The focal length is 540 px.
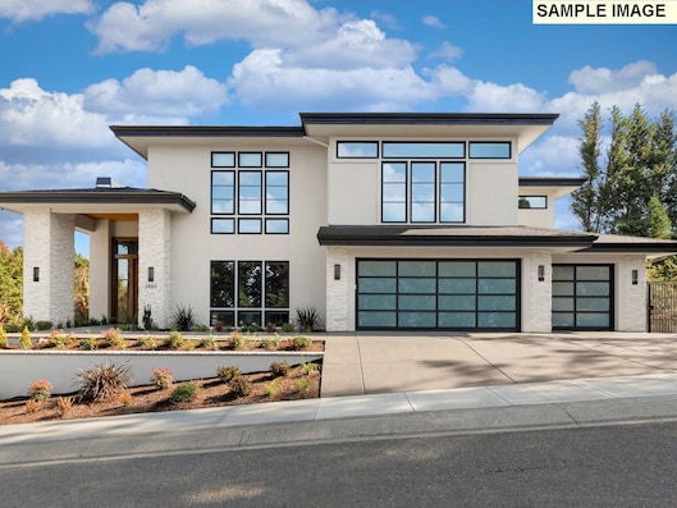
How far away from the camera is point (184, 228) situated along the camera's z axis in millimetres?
19542

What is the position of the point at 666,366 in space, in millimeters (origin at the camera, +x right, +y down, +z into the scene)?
(7003, 2409, 11845)

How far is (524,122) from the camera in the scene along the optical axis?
1729 centimetres

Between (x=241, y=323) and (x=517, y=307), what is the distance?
9.54 metres

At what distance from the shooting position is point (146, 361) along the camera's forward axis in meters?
13.2

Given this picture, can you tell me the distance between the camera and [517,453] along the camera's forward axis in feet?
22.3

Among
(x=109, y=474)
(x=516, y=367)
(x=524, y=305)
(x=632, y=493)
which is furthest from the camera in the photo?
(x=524, y=305)

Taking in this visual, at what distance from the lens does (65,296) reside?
63.4 ft

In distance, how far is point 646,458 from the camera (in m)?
6.56

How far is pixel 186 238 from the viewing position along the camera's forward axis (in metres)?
19.5

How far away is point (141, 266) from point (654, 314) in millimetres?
20041

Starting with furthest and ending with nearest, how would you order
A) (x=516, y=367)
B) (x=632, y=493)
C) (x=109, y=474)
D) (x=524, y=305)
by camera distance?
(x=524, y=305) > (x=516, y=367) > (x=109, y=474) > (x=632, y=493)

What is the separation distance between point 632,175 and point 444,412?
35.2m

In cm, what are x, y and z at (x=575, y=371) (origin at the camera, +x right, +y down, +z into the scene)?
(493, 245, 1148)

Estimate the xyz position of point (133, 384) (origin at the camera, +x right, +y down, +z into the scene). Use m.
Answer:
(-4.87, 3.10, 12.81)

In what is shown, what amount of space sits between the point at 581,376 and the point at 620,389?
132cm

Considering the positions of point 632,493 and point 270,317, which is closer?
point 632,493

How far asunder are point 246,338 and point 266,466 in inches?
330

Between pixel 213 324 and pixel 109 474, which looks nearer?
pixel 109 474

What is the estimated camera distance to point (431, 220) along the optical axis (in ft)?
61.2

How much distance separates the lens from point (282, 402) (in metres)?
10.1

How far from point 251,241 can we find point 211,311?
2.91m
